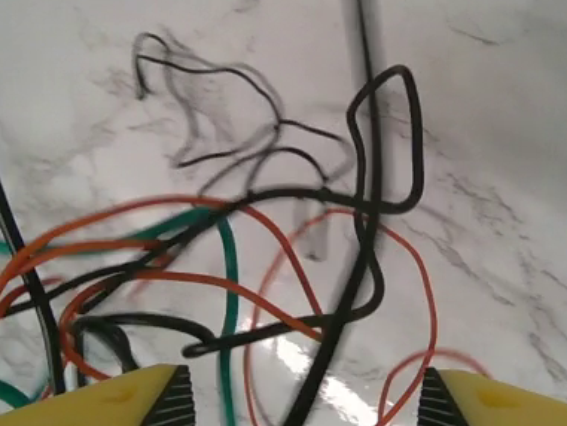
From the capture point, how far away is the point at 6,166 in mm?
339

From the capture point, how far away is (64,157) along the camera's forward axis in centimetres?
31.2

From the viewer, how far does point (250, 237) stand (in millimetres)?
247

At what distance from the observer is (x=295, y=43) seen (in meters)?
0.239

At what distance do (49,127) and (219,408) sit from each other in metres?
0.176

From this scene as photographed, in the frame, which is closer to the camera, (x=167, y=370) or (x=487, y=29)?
(x=167, y=370)

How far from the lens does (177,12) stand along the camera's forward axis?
27.5 cm

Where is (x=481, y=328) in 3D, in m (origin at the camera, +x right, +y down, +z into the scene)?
(0.066, 0.038, 0.196)

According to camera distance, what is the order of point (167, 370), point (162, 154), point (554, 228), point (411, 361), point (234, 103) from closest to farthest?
point (167, 370) → point (554, 228) → point (411, 361) → point (234, 103) → point (162, 154)

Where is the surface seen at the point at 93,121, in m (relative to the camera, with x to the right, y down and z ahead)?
(-0.098, -0.047, 0.302)

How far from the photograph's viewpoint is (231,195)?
25.3cm

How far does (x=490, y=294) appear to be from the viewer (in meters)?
0.195

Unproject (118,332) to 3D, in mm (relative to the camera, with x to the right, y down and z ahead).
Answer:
(-77, 56, 281)

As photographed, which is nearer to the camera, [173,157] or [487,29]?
[487,29]

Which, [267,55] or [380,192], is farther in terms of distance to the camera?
[267,55]

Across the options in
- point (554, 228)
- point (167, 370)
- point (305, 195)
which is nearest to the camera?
point (167, 370)

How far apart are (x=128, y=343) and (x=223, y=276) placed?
6.3 centimetres

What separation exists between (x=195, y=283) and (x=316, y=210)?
0.222 ft

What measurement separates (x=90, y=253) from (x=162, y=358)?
68 millimetres

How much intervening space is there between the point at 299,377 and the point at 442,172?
96mm

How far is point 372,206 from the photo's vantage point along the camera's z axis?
0.218 meters

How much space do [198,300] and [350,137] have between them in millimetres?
98

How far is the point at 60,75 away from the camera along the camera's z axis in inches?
12.51
